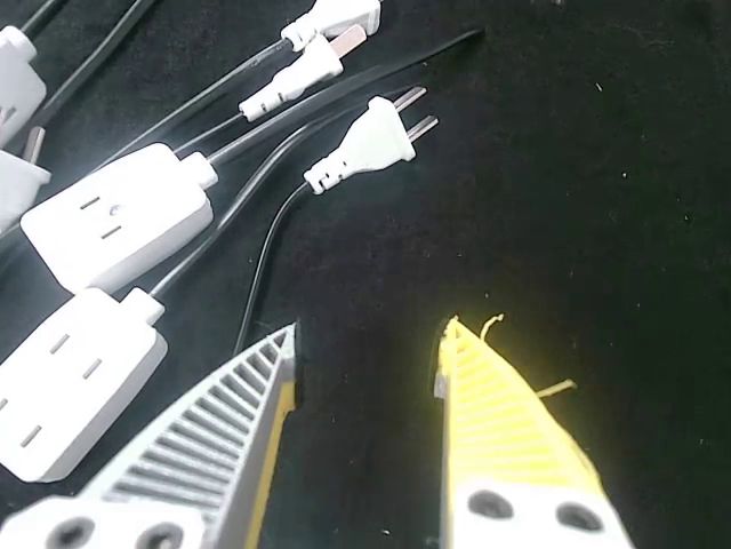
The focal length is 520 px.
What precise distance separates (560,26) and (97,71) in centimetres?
19.2

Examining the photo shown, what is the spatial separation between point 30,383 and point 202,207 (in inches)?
2.74

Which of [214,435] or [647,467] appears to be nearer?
[214,435]

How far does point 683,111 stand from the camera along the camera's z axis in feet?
0.72

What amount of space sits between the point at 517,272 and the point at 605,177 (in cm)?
5.7

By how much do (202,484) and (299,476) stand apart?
0.08 metres

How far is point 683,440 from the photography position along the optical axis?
17.3 cm

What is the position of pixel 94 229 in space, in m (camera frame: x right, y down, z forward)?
(-0.078, -0.011, 0.158)

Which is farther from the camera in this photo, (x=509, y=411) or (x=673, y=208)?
(x=673, y=208)

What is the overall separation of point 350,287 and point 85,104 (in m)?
0.12

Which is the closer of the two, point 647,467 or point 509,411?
point 509,411

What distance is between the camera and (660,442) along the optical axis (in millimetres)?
172

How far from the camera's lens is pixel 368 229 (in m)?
0.19

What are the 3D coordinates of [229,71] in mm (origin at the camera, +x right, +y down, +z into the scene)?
(-47, -75, 201)

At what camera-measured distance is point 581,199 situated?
200mm

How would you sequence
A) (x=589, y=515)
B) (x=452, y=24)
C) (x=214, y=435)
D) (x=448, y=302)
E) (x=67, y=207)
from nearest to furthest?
(x=589, y=515), (x=214, y=435), (x=67, y=207), (x=448, y=302), (x=452, y=24)

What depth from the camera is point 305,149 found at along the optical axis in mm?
192

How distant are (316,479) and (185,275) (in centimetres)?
7.9

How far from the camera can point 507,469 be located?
0.278ft

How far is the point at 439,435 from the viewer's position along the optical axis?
0.546 feet

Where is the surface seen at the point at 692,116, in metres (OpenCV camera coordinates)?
(0.143, -0.064, 0.219)

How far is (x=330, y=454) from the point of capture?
0.16 m

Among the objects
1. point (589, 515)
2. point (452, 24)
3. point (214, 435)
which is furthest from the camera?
point (452, 24)
